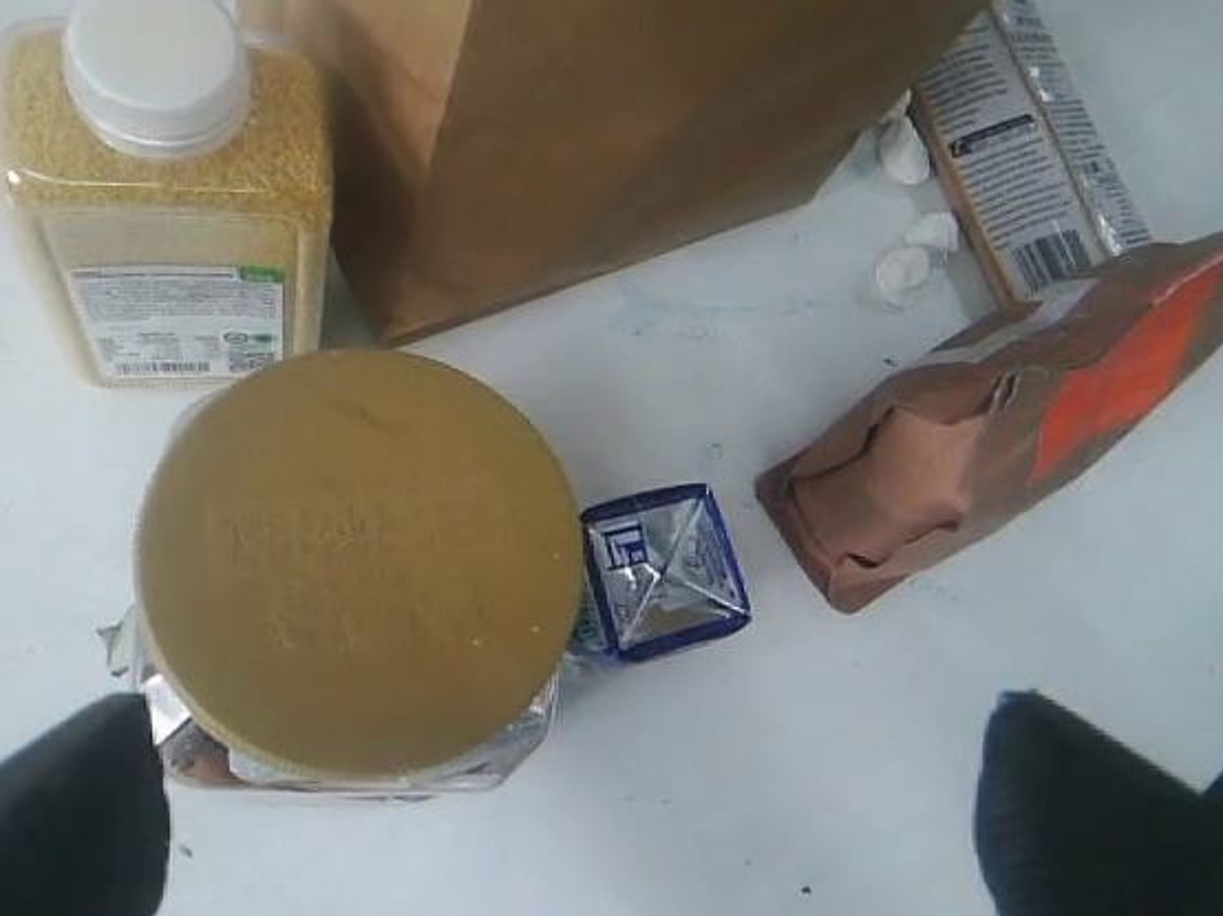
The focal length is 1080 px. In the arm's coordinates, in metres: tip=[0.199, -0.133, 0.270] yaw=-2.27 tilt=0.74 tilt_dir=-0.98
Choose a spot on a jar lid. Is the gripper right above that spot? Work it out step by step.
Jar lid: pixel (360, 557)
Where the gripper would land: (371, 837)
Gap right in the image: about -0.019 m
Gap up in the image: about 0.051 m
Image right, in the arm's axes = (cos(yaw), sin(yaw)) = (cos(-2.27), sin(-2.27)) = (-0.644, -0.765)
Image up, in the arm's axes = (-sin(yaw), cos(yaw)) = (0.765, -0.644)
Move = gap right * image right + gap up * image up = -0.019 * (-0.644, -0.765) + 0.051 * (0.765, -0.644) = (0.051, -0.018) m
Goal = tip + move = (0.199, -0.133) + (0.051, -0.018) = (0.250, -0.151) m
Distance to move = sqrt(0.051^2 + (-0.018)^2) = 0.054 m
Lined up (within 0.02 m)? 0.054 >= 0.02, so no
